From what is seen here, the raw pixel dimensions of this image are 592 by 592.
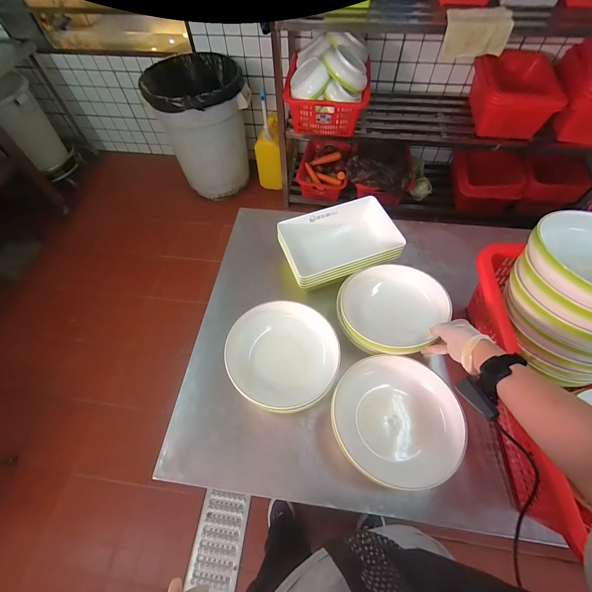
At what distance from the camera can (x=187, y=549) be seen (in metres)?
1.152

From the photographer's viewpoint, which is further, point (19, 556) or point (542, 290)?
point (19, 556)

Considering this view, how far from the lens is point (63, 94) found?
2.068m

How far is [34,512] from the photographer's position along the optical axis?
1243mm

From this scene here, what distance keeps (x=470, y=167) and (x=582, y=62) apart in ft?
1.886

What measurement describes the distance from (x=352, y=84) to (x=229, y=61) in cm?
81.1

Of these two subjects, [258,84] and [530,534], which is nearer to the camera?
[530,534]

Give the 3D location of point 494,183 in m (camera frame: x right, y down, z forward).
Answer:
(1.158, -0.654, 1.747)

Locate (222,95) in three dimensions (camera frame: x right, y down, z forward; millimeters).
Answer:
(-390, -1060, 1584)

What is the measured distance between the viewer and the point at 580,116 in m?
1.404

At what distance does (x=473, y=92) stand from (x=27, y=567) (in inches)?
117.42

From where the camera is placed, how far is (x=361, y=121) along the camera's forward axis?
167.6 cm

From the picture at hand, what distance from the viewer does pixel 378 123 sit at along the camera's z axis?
1963 mm

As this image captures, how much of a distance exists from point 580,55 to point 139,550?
2858mm

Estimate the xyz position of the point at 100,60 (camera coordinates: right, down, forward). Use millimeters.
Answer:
(-1267, -1529, 1946)

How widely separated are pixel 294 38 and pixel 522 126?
50.84 inches

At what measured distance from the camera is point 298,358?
656 millimetres

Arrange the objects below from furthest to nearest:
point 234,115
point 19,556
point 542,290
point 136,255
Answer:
1. point 136,255
2. point 234,115
3. point 19,556
4. point 542,290

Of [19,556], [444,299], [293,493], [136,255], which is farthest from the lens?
[136,255]

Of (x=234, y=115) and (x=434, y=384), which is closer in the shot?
(x=434, y=384)

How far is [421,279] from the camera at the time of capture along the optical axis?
73.8 cm

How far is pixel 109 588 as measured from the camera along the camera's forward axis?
44.12 inches

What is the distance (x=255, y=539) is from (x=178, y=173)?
2.255m
